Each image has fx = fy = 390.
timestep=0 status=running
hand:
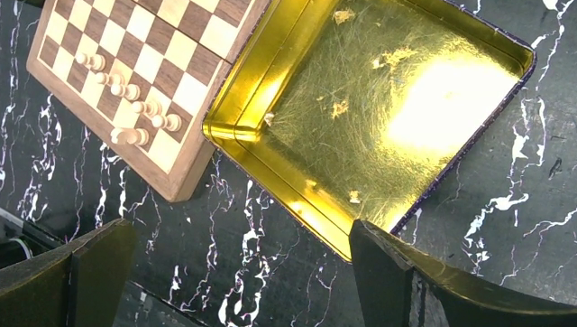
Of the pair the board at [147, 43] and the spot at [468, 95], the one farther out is the board at [147, 43].
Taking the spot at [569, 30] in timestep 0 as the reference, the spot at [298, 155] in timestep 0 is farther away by 7.4 centimetres.
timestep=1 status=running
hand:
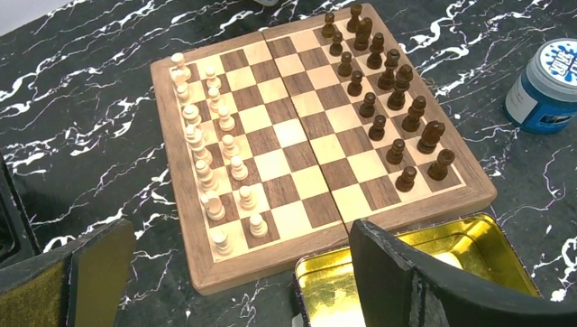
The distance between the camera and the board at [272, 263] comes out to 33.7 centimetres.
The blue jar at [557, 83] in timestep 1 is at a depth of 37.7 centimetres.
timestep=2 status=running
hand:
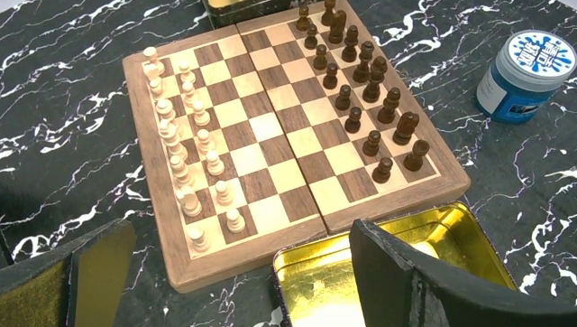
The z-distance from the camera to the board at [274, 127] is 40.2 centimetres.
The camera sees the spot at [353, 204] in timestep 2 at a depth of 35.8 centimetres.
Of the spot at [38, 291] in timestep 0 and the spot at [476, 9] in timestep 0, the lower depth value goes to the spot at [38, 291] in timestep 0.
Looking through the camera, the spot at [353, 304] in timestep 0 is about 32.1 centimetres away.
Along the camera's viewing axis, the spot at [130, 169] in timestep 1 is 42.3 centimetres out.
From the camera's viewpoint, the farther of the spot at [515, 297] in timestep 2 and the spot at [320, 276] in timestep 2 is the spot at [320, 276] in timestep 2.
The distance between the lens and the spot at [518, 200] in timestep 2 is 39.0 centimetres.
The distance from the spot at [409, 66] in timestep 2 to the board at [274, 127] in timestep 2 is 19.3 centimetres.
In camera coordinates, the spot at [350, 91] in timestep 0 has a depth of 31.7 centimetres.
